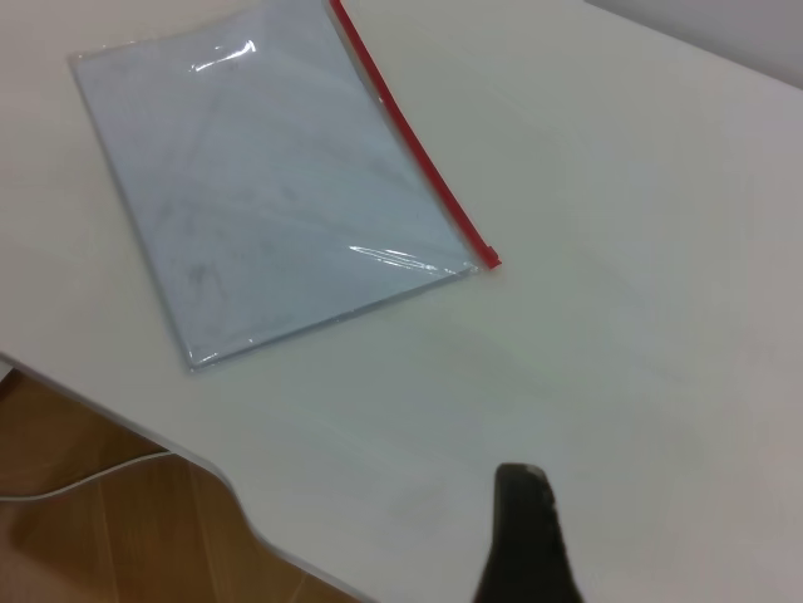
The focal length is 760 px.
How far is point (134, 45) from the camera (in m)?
0.650
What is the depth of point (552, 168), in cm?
62.9
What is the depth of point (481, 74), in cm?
67.9
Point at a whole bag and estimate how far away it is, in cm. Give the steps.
Location: (276, 189)
Edge pixels: (132, 222), (388, 120)
Apparent size = sqrt((388 - 132)^2 + (222 - 120)^2) = 276 px
Physical size ≈ 22.2 cm
Depth = focal length * physical size / apparent size = 760 * 22.2 / 276 = 61.1 cm
